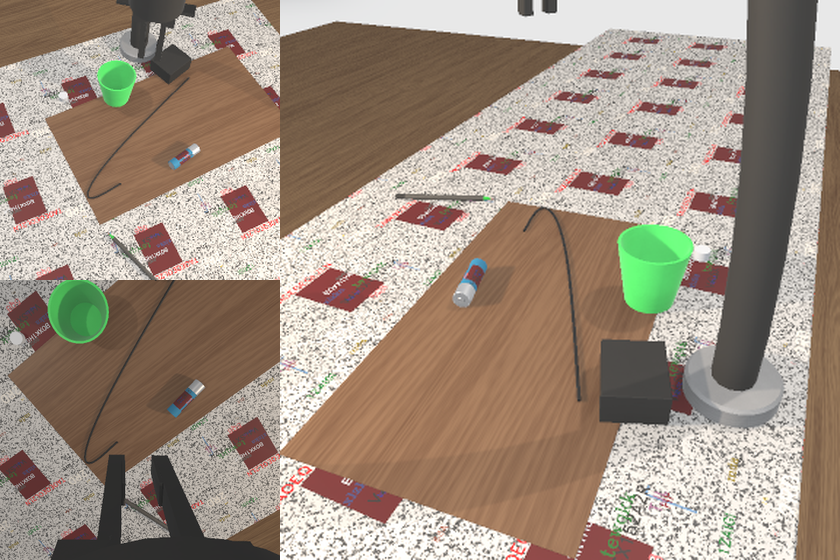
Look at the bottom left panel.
<question>For the cap, what's the left/right correction for the gripper? (Unit: inches)</question>
<answer>Something like 7 inches left.</answer>
<question>Before approaching the cup, how far must I move horizontally and vertically to be lined up? (Unit: inches)</question>
<answer>3 inches left and 5 inches up.</answer>
<question>Can you confirm the pen lies to the right of the end effector?</question>
<answer>Yes</answer>
<question>Which way to the battery from the tool tip, left or right?</question>
<answer>Right, no doubt.</answer>
<question>Give me the depth of the pen. (Unit: inches)</question>
<answer>Estimated at 19 inches.</answer>
